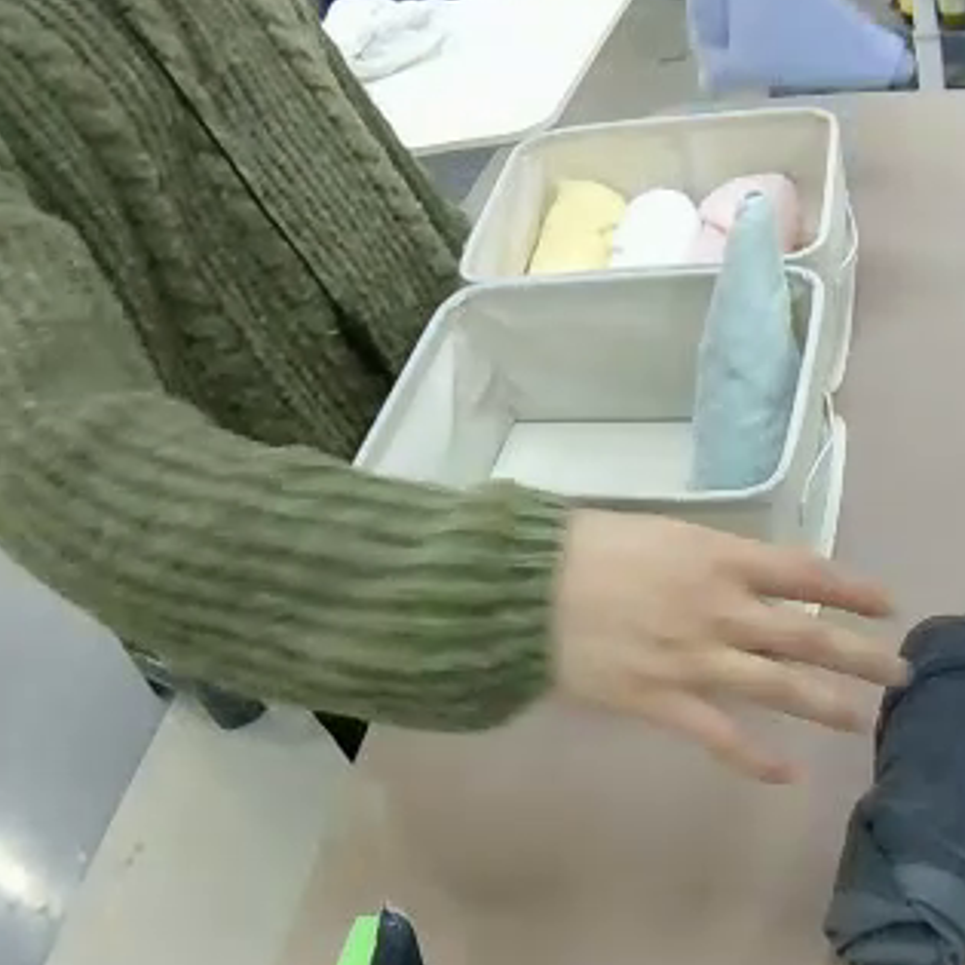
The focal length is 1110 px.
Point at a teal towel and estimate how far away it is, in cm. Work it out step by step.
Position in the image: (745, 387)
Edges: (702, 339), (794, 346)
Apparent span = sqrt((794 - 702)^2 + (346 - 339)^2) = 92 px
Physical span ≈ 5.8 cm
Distance = focal length * physical span / apparent span = 1110 * 5.8 / 92 = 70.0 cm
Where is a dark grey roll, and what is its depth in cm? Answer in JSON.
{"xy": [908, 923], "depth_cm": 49.7}
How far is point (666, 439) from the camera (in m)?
0.84
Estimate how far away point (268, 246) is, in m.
0.68
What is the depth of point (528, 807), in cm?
66.9
